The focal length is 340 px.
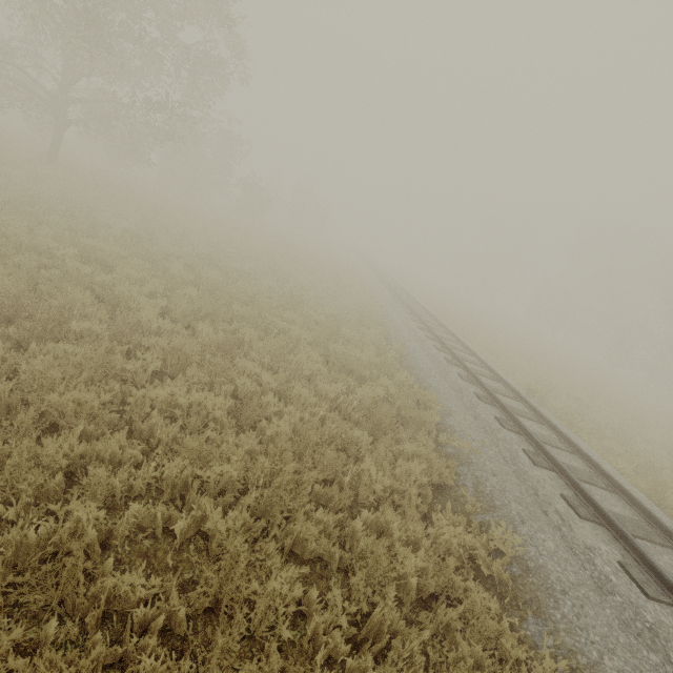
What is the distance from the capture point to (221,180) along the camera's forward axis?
30.3 metres

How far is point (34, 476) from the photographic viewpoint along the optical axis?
2979 mm

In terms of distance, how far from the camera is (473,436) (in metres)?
7.09

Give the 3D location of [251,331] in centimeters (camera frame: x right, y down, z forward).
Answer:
(-195, -11, 775)

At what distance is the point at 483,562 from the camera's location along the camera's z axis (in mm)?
4355

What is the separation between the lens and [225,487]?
4.10 metres

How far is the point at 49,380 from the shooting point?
3.98 metres

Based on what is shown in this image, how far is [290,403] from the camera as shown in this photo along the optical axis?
612cm

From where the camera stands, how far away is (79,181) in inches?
599

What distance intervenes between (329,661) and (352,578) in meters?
0.63

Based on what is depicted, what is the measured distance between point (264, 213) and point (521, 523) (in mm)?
30494

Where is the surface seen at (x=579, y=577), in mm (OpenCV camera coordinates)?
(3185, 3157, 4402)

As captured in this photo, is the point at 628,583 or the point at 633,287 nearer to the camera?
the point at 628,583

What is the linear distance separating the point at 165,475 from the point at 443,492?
4292mm

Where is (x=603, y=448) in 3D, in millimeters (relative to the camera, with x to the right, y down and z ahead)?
(8720, 3664, 11008)

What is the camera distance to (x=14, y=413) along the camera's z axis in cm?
378

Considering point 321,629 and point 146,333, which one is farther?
point 146,333

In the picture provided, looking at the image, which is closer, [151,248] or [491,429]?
[491,429]

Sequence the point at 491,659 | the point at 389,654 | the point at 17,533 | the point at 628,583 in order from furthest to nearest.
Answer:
the point at 628,583
the point at 491,659
the point at 389,654
the point at 17,533

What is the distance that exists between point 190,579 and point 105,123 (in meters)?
24.4

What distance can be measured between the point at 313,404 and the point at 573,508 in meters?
4.69

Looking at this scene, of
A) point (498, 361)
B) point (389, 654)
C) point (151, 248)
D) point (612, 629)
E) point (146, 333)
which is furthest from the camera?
point (498, 361)
